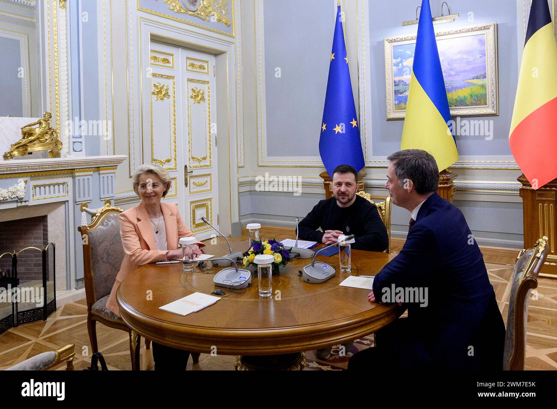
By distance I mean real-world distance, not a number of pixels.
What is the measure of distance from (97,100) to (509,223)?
14.2 feet

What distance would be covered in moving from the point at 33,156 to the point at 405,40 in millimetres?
3963

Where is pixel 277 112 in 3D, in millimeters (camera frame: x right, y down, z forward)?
(-9, -1251, 6125)

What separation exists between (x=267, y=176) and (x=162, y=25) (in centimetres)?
236

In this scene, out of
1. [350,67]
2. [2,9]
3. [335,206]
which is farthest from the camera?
[350,67]

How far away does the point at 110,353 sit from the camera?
2.75 meters

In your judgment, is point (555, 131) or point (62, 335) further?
point (555, 131)

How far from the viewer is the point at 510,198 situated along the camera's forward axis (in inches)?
184

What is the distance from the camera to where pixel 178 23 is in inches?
207

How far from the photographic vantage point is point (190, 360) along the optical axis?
262cm

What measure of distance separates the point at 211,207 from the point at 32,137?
8.96ft

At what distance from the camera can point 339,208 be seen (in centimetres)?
296

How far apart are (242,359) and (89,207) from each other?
2.41m

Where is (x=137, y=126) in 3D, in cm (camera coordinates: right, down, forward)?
(-151, -83, 480)

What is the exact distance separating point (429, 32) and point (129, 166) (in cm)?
340

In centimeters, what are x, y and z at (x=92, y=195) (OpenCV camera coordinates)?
(-164, -8, 395)

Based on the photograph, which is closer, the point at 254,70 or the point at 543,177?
the point at 543,177

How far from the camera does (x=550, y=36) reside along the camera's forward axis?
3.97 meters

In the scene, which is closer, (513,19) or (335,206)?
(335,206)

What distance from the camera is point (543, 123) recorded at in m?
3.93

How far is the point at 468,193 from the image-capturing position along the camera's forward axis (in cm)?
487

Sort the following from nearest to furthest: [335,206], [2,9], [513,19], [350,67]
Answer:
[335,206]
[2,9]
[513,19]
[350,67]

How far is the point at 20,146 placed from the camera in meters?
3.59
